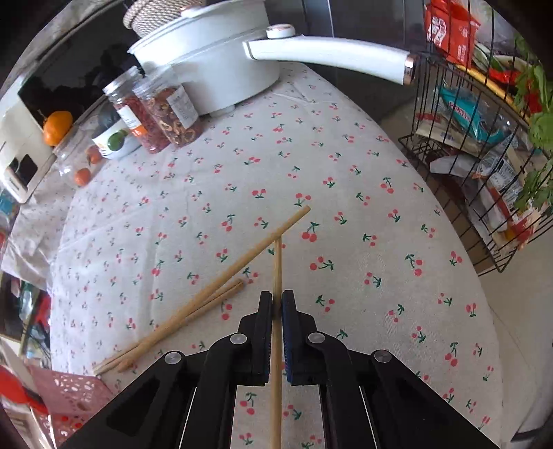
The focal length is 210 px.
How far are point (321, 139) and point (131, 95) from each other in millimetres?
261

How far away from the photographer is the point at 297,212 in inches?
6.98

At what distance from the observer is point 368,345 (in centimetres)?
12.2

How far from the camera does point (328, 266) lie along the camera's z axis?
0.15 m

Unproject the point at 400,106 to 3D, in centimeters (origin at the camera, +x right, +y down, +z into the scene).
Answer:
(50.7, -56.9, 64.5)

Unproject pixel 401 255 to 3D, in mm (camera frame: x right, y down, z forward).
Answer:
(94, 9, 143)

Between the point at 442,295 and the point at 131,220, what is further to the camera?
the point at 131,220

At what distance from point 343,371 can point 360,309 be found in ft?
0.28

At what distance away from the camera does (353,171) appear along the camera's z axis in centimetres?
18.5

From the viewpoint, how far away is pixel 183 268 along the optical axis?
179 millimetres

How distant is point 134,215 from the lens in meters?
0.23

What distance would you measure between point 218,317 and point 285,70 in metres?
0.43

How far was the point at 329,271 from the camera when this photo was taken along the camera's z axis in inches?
6.01

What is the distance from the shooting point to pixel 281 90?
28.1 centimetres

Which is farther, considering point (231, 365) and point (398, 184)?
point (398, 184)

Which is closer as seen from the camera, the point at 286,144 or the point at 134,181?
the point at 286,144

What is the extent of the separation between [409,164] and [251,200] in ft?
0.55
